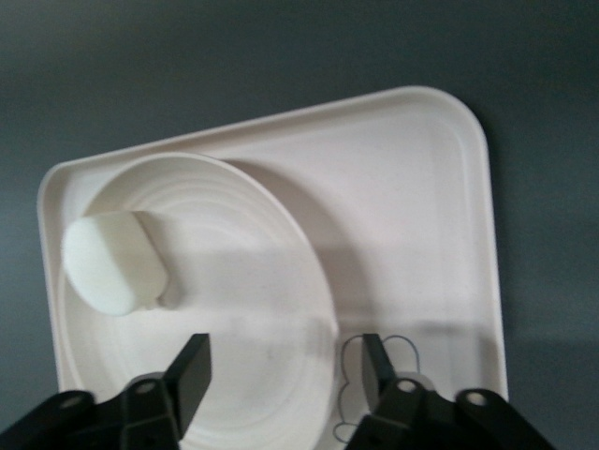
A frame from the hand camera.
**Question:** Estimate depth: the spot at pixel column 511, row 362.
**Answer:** 17 centimeters

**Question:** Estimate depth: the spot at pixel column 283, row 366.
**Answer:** 21 centimeters

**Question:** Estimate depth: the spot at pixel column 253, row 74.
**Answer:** 21 centimeters

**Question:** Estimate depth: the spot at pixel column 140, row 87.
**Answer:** 24 centimeters

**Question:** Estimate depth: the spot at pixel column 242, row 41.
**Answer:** 21 centimeters

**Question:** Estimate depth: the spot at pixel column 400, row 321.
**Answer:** 18 centimeters

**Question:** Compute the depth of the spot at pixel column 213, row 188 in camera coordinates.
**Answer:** 22 centimeters

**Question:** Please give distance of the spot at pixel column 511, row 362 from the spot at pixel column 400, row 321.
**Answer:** 5 centimeters

